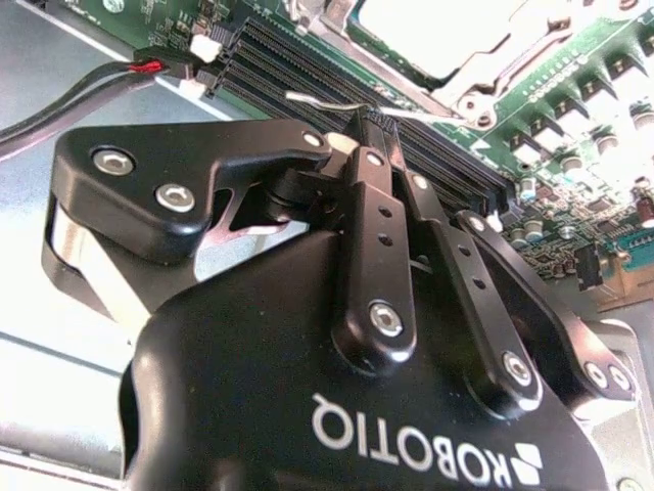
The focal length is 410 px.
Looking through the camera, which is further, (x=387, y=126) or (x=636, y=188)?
(x=636, y=188)

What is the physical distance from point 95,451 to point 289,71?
0.473 ft

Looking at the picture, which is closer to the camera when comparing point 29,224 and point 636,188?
point 29,224

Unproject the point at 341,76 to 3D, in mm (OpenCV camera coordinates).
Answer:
(6, -66, 159)

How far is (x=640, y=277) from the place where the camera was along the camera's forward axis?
0.641 ft

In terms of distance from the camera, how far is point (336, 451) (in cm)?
5.0

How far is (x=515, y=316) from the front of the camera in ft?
0.32

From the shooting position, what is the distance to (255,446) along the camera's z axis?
0.05m

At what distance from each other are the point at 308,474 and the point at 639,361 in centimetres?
19.5

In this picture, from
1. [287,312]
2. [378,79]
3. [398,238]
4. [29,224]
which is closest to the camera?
[287,312]

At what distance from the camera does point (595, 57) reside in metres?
0.14

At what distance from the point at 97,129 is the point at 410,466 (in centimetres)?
7.5

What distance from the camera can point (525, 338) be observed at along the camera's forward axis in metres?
0.09

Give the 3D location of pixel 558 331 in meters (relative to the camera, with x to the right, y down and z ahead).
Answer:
(0.050, 0.019, 0.087)

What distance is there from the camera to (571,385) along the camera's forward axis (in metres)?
0.08

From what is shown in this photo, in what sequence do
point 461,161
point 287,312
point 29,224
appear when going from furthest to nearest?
point 461,161 → point 29,224 → point 287,312

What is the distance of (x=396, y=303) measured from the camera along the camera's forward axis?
68 mm

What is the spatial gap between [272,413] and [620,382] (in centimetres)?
7.4

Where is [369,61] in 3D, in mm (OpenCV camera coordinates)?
(16, -68, 151)

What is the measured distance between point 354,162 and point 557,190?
0.13m

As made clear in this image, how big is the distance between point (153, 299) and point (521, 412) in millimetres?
61

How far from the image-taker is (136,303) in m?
0.06

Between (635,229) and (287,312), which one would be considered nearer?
(287,312)
